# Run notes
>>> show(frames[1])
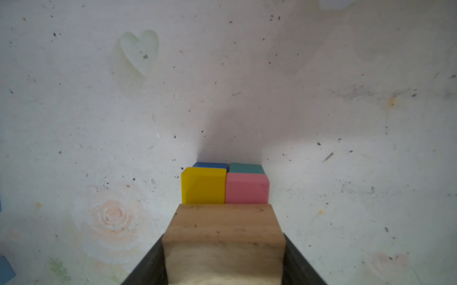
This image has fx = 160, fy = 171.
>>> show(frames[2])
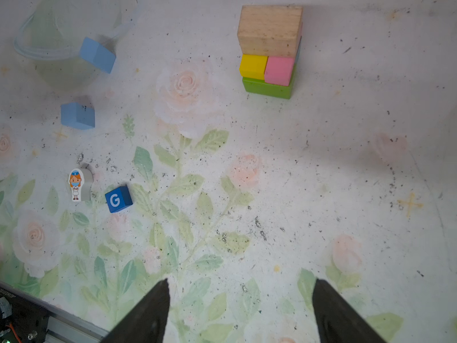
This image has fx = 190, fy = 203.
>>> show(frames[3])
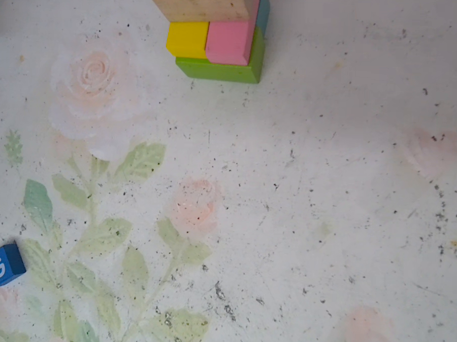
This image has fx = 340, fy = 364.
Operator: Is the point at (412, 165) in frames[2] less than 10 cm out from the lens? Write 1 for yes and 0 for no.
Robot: 0
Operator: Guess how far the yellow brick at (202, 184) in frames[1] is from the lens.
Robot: 10.7 cm
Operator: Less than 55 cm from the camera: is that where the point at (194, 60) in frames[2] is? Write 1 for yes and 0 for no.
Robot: 1
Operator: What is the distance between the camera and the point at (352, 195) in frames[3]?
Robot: 25.2 cm
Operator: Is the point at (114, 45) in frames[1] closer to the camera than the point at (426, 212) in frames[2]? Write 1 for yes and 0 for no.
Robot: 1
